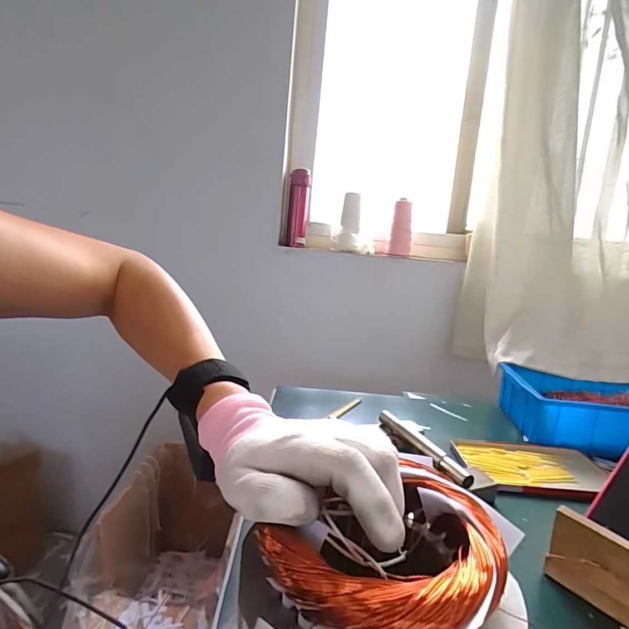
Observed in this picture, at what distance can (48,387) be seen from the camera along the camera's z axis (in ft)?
3.715

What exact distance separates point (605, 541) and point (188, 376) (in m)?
0.373

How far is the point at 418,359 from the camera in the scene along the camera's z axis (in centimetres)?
122.6

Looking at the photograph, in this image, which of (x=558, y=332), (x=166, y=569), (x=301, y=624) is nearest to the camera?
(x=301, y=624)

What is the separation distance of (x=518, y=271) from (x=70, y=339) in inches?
49.72

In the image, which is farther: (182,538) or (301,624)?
(182,538)

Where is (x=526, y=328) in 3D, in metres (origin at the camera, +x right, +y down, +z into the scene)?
(0.446, 0.029, 0.846)

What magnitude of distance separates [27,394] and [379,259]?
42.09 inches

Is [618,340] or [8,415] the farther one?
[8,415]

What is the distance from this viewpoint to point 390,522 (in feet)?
0.611

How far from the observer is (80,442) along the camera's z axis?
1.179 m

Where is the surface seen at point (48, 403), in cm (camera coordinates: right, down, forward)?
(-76.1, 25.5, 114.8)

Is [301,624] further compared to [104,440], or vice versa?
[104,440]

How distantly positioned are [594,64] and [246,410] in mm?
1398

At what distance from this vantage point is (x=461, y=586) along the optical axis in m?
0.176

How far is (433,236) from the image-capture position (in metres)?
1.217

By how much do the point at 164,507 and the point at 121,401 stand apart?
32.0 cm

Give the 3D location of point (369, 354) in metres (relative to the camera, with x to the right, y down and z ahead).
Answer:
(0.172, 0.126, 1.259)

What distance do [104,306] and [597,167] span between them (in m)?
1.603

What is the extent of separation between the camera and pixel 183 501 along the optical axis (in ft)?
3.691

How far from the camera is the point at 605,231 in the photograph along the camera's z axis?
3.956 feet

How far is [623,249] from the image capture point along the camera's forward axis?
3.881ft

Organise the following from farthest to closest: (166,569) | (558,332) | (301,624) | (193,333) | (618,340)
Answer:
(166,569) > (558,332) > (618,340) > (193,333) > (301,624)
